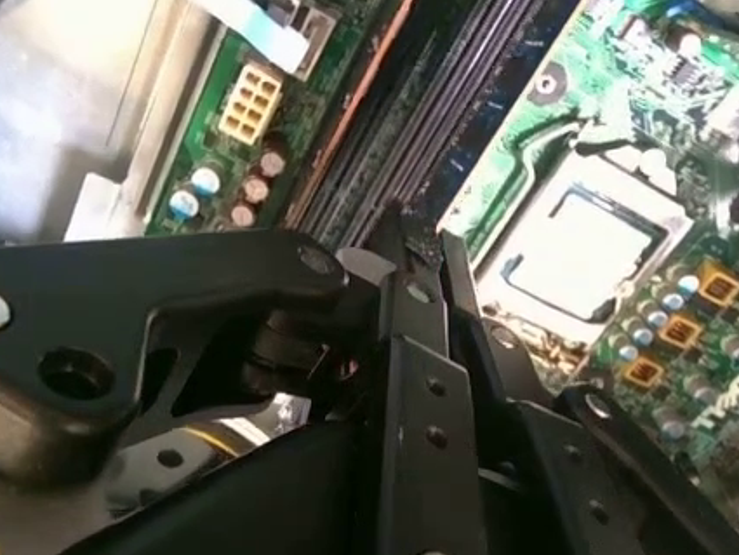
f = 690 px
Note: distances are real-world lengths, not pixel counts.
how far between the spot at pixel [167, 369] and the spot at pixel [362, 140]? 10.7 centimetres
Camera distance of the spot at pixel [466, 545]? 6.9 centimetres
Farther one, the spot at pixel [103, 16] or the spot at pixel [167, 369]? The spot at pixel [103, 16]
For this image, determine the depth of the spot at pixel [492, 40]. 17.3 centimetres
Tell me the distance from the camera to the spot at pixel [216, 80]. 18.6 centimetres
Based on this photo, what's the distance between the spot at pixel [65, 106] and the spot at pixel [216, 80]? 5.4 centimetres
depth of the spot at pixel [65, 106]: 20.8 centimetres
